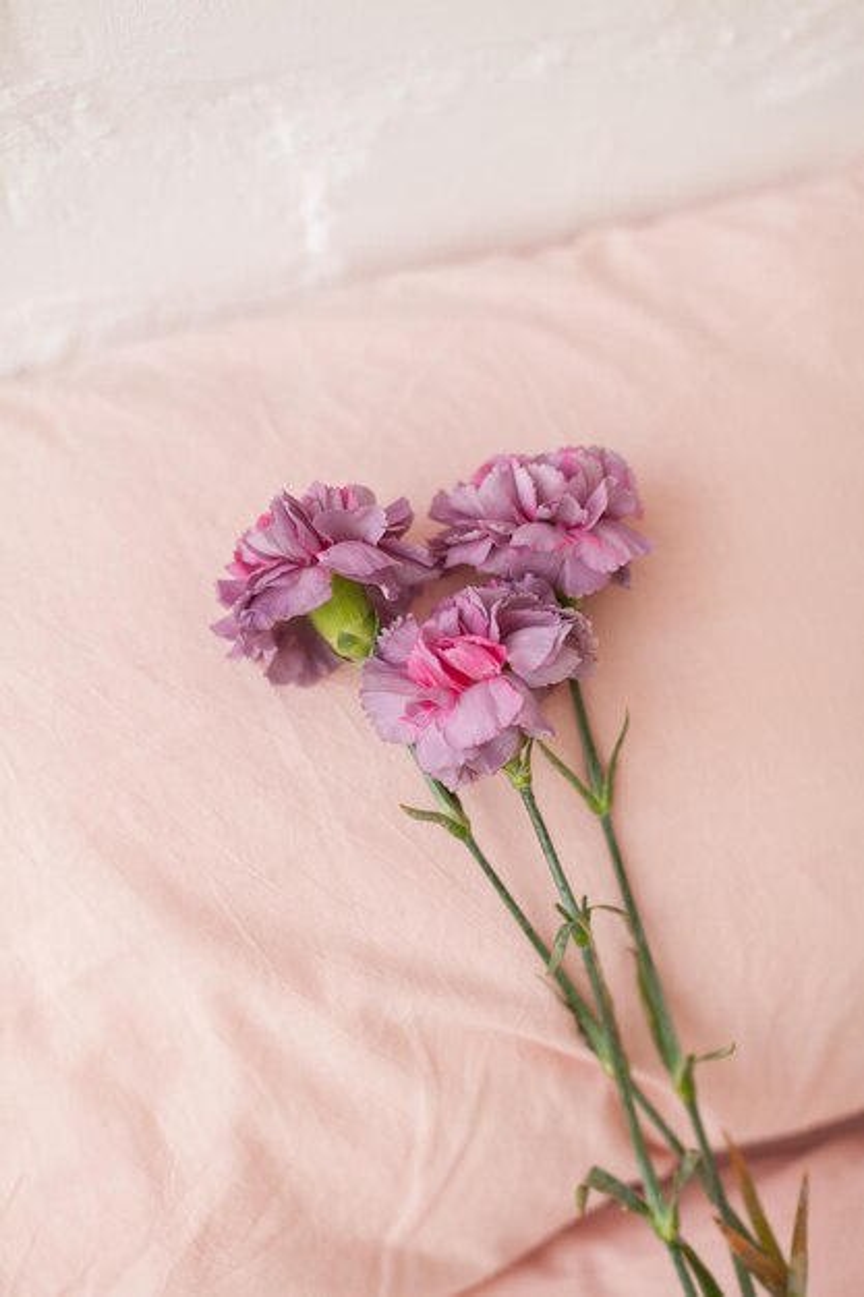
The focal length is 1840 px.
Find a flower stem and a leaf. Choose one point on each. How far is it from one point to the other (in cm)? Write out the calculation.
Flower stem: at (610, 1034), depth ≈ 52.8 cm
Leaf: at (753, 1202), depth ≈ 49.5 cm
Difference in the image plane ≈ 5.2 cm
Depth difference = 52.8 − 49.5 = 3.3 cm
Total distance = √(difference in the image plane² + depth difference²) = √(5.2² + 3.3²) = 6.2 cm
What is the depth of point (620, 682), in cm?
57.8
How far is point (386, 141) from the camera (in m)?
0.661
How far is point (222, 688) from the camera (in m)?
0.567
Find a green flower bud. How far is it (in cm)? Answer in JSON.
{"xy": [347, 620], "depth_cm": 53.0}
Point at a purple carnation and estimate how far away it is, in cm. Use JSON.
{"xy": [475, 676], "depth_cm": 50.4}
